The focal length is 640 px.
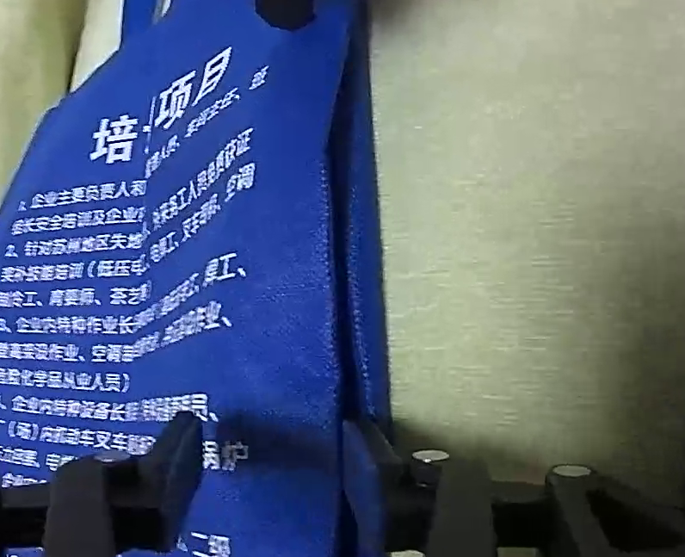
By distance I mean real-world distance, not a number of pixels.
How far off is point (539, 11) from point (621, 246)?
0.069 metres

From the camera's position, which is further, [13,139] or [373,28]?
[13,139]

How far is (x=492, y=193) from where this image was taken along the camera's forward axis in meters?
0.157

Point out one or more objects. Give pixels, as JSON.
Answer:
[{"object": "shopping bag", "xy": [202, 252]}]

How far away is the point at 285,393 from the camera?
0.543 ft

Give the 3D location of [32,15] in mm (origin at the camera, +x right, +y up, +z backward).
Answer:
(-317, 279, -572)

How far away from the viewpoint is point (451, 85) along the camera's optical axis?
173 mm

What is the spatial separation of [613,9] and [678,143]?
0.040 m

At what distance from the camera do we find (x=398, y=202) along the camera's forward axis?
178 mm

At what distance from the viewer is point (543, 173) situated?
0.483 ft

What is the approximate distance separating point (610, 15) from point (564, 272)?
6.5 centimetres

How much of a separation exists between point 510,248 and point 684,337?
4.8cm

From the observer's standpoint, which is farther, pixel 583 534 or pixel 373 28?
pixel 373 28

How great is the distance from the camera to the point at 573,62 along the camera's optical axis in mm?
145

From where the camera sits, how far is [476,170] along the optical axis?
0.161 metres

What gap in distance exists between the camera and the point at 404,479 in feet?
0.344

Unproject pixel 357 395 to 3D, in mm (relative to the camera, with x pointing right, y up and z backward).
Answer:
(4, -30, -163)

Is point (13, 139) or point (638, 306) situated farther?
point (13, 139)
